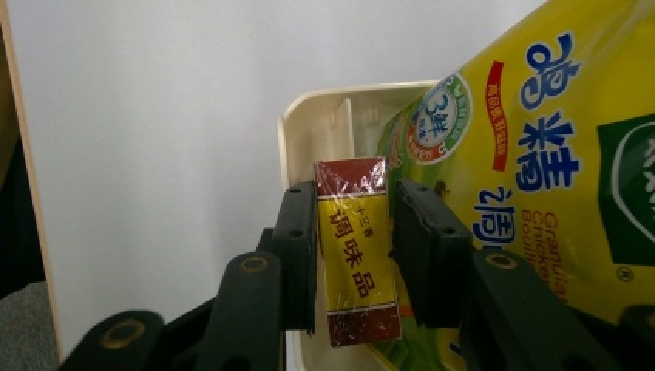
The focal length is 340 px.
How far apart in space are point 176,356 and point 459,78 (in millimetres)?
134

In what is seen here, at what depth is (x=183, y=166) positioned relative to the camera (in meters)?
0.219

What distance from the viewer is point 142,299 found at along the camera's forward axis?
0.215m

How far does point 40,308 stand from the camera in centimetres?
76.5

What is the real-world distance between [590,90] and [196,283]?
8.75 inches

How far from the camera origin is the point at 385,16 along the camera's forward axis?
23.8cm

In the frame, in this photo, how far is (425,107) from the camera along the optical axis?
0.157m

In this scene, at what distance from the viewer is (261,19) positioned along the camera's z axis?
0.225 meters

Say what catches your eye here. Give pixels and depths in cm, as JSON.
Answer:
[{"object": "yellow pouch", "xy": [543, 155], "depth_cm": 9.5}]

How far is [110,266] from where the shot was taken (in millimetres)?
212

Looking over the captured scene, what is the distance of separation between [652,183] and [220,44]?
0.741ft

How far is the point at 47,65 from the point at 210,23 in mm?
103

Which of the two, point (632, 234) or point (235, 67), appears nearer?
point (632, 234)

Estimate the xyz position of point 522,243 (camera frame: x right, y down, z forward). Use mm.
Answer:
(59, 17, 101)

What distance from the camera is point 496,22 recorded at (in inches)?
9.86

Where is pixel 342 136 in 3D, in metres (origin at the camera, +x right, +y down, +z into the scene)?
(0.009, -0.029, 0.198)

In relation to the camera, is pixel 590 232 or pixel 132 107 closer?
pixel 590 232

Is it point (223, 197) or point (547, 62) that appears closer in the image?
point (547, 62)
